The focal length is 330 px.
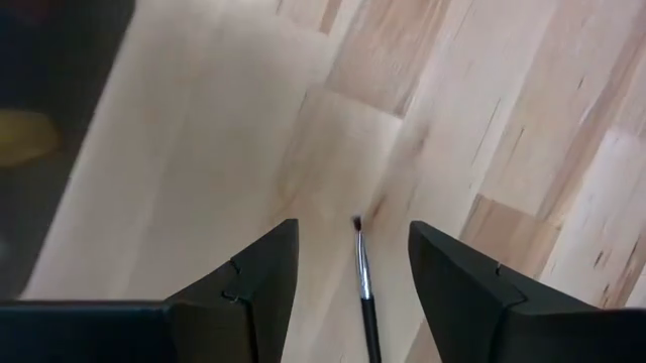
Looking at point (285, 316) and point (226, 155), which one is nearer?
point (285, 316)

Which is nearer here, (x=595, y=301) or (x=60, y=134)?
(x=60, y=134)

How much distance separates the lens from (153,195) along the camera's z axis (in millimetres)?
144

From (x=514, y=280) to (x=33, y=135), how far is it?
16.2cm

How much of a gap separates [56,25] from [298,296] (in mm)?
155

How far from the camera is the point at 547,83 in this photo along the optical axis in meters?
0.144

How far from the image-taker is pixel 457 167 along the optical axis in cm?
14.6

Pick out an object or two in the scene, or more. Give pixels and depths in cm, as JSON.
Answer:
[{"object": "paintbrush", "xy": [362, 293], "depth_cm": 15.0}]

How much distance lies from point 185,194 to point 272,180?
39mm

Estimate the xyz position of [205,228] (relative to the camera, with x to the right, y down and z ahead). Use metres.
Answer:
(-0.054, 0.020, 0.146)

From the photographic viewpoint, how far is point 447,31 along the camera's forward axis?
14.1 cm

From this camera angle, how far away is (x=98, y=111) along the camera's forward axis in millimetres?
140

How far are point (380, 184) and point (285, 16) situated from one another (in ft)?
0.273

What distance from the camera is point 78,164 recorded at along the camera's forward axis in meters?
0.142

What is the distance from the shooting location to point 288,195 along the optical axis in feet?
0.478

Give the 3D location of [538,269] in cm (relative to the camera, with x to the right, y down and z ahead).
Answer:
(10.0, 4.0, 15.2)

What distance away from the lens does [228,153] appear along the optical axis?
0.471 feet

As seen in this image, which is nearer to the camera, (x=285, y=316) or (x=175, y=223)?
(x=285, y=316)
